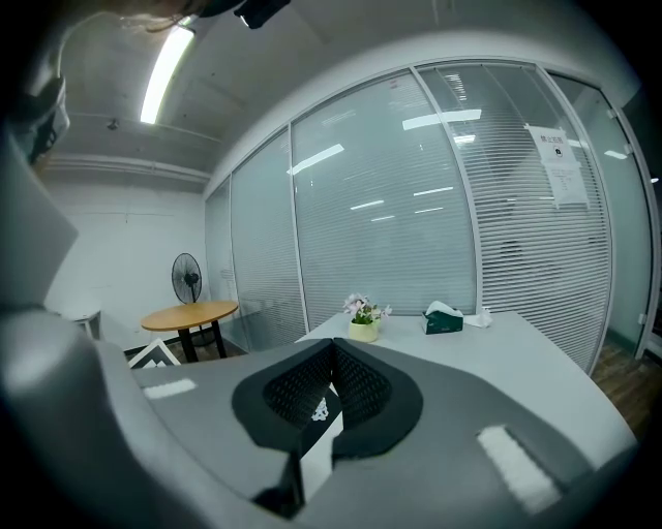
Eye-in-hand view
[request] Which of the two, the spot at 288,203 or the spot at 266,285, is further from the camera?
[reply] spot at 266,285
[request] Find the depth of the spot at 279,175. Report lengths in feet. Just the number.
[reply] 3.9
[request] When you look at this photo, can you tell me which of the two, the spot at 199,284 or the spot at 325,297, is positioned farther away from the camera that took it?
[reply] spot at 199,284
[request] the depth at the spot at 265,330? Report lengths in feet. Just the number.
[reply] 4.7
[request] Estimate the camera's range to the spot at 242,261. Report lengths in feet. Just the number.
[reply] 5.1
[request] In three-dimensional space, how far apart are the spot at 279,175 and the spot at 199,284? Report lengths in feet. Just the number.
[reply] 6.8
